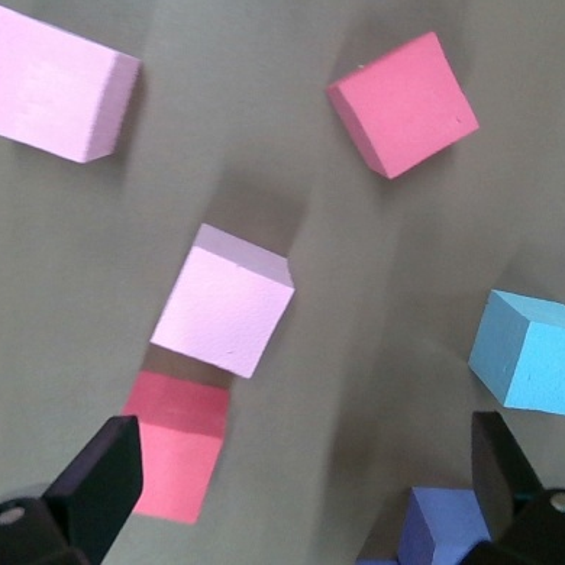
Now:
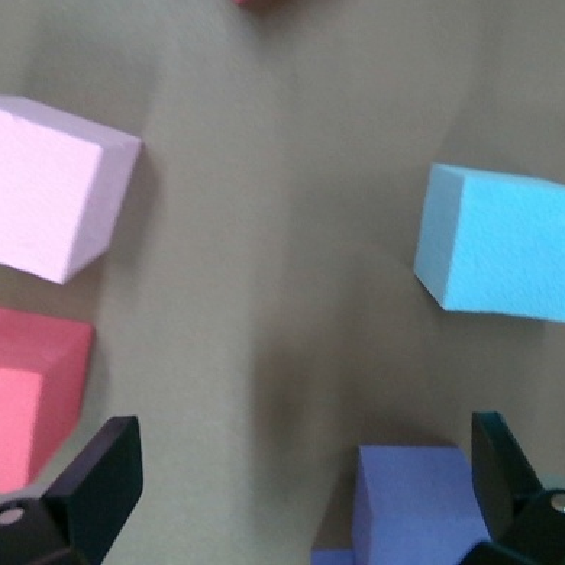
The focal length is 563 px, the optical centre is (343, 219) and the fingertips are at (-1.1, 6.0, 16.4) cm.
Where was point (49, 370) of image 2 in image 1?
[222, 435]
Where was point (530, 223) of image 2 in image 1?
out of view
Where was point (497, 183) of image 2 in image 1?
[550, 326]
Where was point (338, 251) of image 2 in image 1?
[416, 347]
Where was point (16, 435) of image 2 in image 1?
[198, 482]
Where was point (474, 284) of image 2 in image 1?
[526, 391]
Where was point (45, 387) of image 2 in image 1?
[219, 447]
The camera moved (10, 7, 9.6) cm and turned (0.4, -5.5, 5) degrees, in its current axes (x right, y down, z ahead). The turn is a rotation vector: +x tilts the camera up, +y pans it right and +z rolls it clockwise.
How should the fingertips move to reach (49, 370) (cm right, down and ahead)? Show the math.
In image 1: (222, 435)
Lens distortion: small
Without the rotation = (222, 435) rotated by (-0.4, 5.5, -5) degrees = (296, 444)
Shift in x = 296 - 49 = 247 px
Pixels from centre = 296 - 343 = -47 px
Depth = (focal length × move right - pixels from centre × move ahead) / shift = (563 × 10 - (-47) × 9.6) / 247 = (5630 - (-451.2)) / 247 = 6081.2 / 247 = 24.6 cm
Right of the camera ≈ -13.0 cm
Down from the camera ≈ 6.7 cm
From the fingertips = (right, down, depth) - fingertips = (-13.0, 6.7, 24.6) - (-1.1, 6.0, 16.4) = (-11.9, 0.7, 8.2) cm
Would the fingertips close on that exact spot? no
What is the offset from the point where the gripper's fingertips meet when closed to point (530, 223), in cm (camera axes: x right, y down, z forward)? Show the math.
In image 1: out of view, so can't triangulate
Estimated depth ≈ 23.6 cm
Right of the camera = (x - centre x) × depth / focal length = (530 - 343) × 23.6 / 563 = 7.8 cm
Down from the camera = (y - centre y) × depth / focal length = (223 - 219) × 23.6 / 563 = 0.2 cm
From the fingertips = (right, down, depth) - fingertips = (7.8, 0.2, 23.6) - (-1.1, 6.0, 16.4) = (8.9, -5.8, 7.2) cm
Would the fingertips close on that exact spot? no
